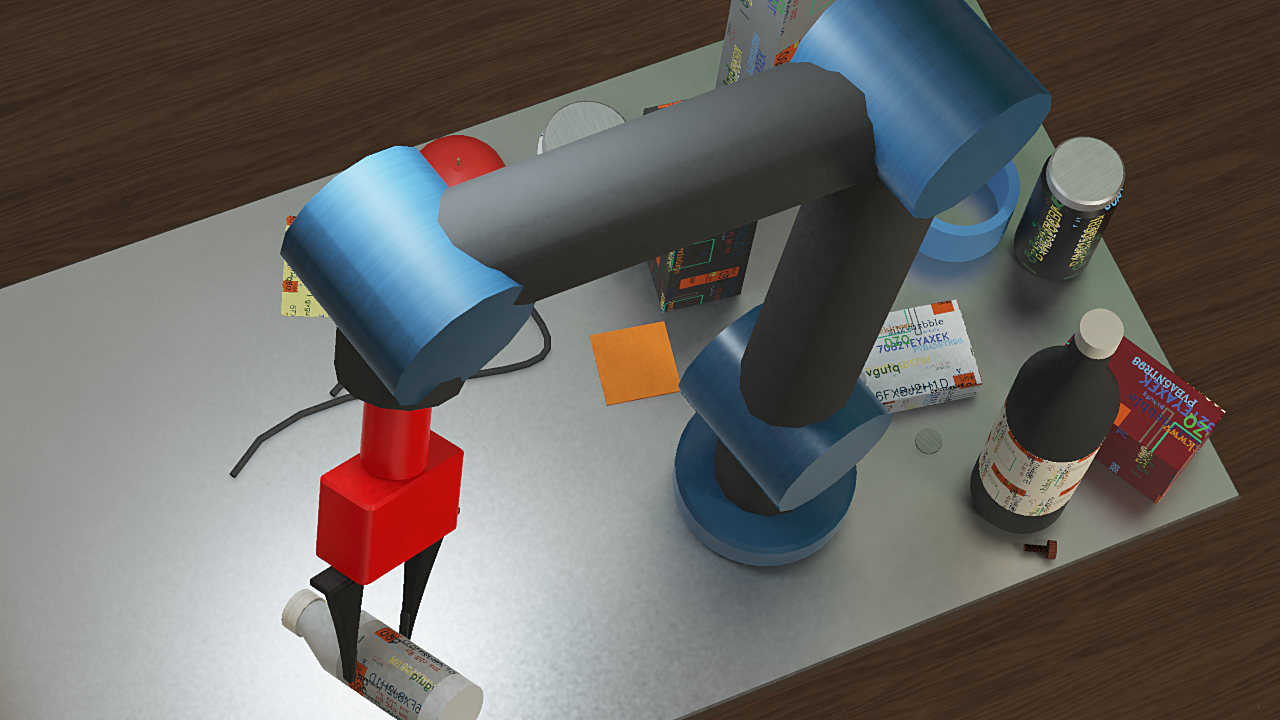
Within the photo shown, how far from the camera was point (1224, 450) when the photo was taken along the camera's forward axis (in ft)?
9.614

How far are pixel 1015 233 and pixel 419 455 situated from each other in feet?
2.292

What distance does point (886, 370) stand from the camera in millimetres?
2243

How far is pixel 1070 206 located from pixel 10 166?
48.65 inches

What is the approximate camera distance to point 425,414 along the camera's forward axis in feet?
5.826

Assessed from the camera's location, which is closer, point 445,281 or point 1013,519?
point 445,281

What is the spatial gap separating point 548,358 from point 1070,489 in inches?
16.27

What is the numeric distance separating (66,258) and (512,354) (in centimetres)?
83.0

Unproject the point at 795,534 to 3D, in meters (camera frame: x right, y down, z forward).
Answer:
(0.116, 0.130, 2.177)

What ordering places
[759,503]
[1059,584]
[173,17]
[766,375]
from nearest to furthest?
[766,375] < [759,503] < [1059,584] < [173,17]

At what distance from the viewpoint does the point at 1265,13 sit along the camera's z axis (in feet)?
10.288

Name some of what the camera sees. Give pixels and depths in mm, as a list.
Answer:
- bottle [385,665]: 1878 mm
- bolt [1046,549]: 2213 mm

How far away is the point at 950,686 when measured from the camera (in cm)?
281.3

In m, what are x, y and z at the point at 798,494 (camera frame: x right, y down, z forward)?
(0.112, 0.095, 2.069)

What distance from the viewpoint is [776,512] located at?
7.140 ft

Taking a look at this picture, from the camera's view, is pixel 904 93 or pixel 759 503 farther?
pixel 759 503

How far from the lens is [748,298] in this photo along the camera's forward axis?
7.512 feet

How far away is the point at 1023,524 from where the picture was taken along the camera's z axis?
2.208 meters
